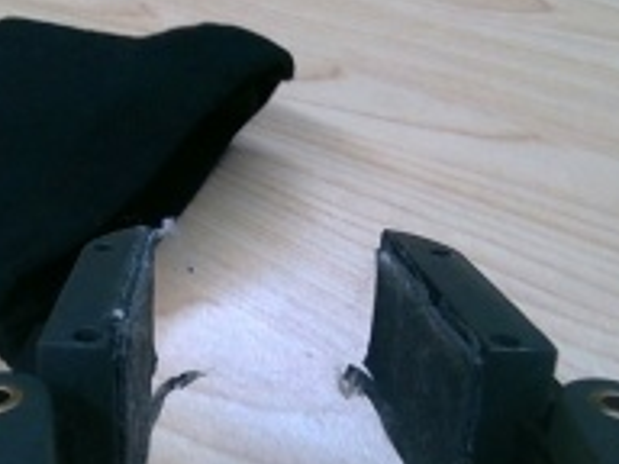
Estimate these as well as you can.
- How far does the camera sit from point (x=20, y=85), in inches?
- 7.2 in
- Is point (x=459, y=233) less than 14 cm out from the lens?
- no
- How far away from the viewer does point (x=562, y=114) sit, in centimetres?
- 22.2 cm
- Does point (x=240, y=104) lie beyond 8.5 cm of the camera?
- yes
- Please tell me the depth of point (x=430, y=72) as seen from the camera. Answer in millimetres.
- 236 mm
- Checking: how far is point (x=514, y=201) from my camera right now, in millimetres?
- 201 mm
